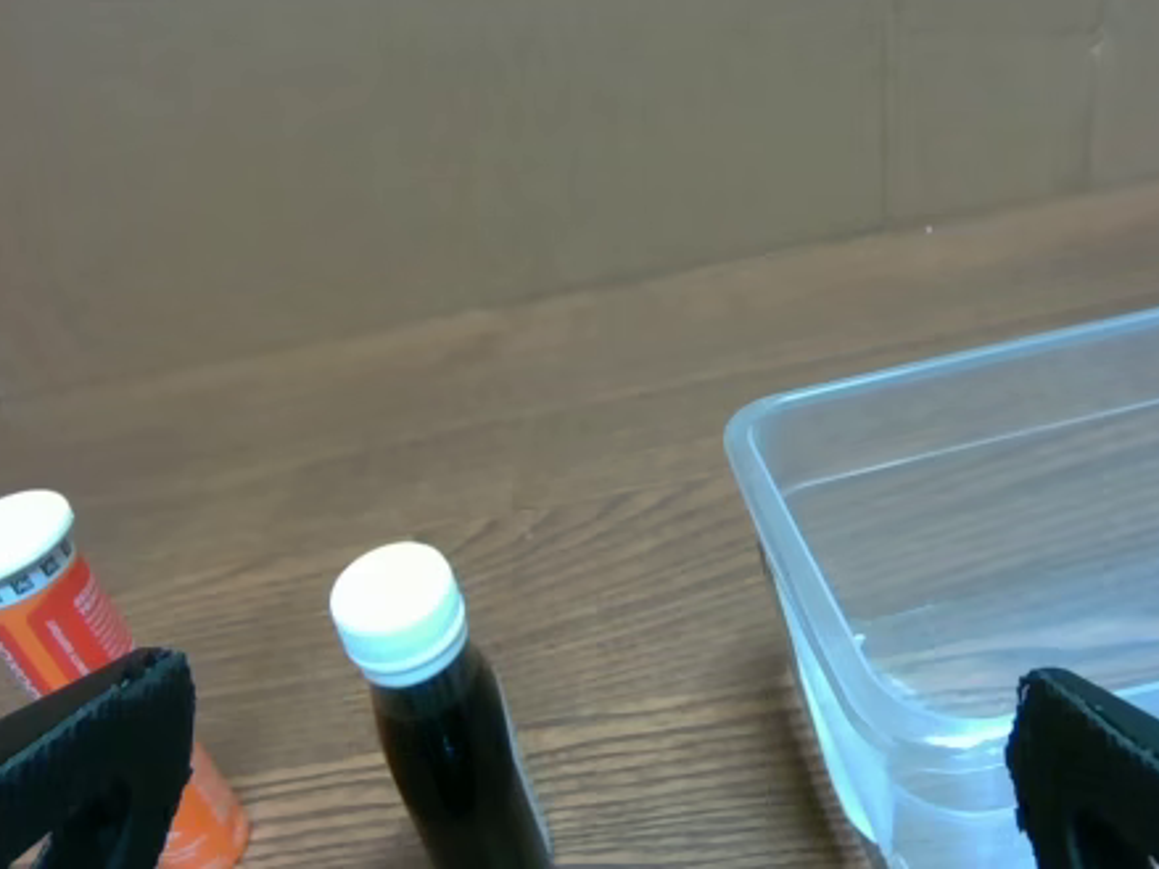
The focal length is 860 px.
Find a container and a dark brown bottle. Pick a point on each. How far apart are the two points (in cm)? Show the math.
Container: pixel (1120, 500), depth ≈ 29.9 cm
Dark brown bottle: pixel (399, 614), depth ≈ 19.5 cm
Offset across the image ≈ 22.9 cm
Depth offset = 29.9 - 19.5 = 10.4 cm
Distance = √(offset across the image² + depth offset²) = √(22.9² + 10.4²) = 25.2 cm
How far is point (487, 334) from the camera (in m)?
0.586
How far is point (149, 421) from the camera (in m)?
0.561
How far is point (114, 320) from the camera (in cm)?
60.7
